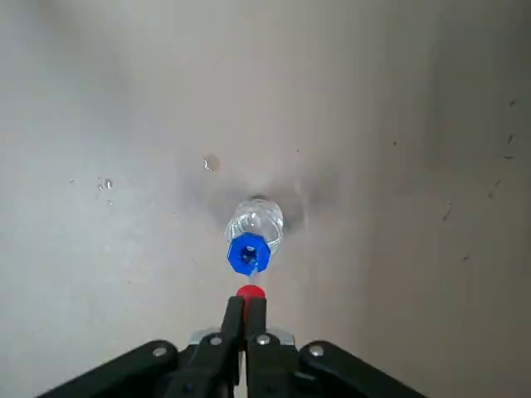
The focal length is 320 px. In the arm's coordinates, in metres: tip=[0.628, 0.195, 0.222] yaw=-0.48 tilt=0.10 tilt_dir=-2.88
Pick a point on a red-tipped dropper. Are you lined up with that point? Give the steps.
Red-tipped dropper: pixel (250, 293)
Where the gripper would land: (267, 239)
Error right in the picture ≈ 0.000 m
Error up in the picture ≈ 0.009 m (measured in the arm's xy plane; from this camera angle, the point appears below the landing spot)
Picture right, in the arm's axes = (cos(yaw), sin(yaw)) = (cos(-0.48), sin(-0.48)) = (0.887, -0.462)
Picture up, in the arm's axes = (-sin(yaw), cos(yaw)) = (0.462, 0.887)
Move = error right × picture right + error up × picture up = 0.000 × (0.887, -0.462) + 0.009 × (0.462, 0.887) = (0.004, 0.008) m
New position = tip + move = (0.628, 0.195) + (0.004, 0.008) = (0.632, 0.203) m
Distance to move = √(0.004² + 0.008²) = 0.009 m
Lined up (within 0.02 m)? 0.009 < 0.02, so yes
